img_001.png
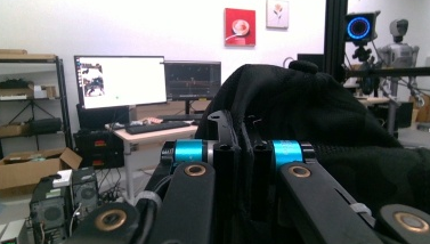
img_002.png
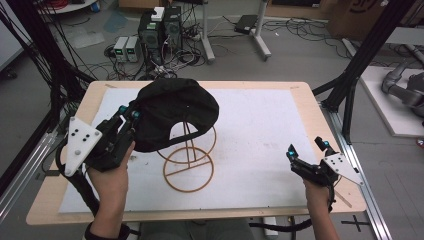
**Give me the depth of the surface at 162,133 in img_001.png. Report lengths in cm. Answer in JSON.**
{"value_cm": 158}

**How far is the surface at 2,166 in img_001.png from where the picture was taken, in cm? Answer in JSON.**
{"value_cm": 202}

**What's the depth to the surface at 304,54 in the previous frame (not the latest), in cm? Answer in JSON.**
{"value_cm": 306}

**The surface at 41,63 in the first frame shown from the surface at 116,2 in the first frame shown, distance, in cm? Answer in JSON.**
{"value_cm": 109}

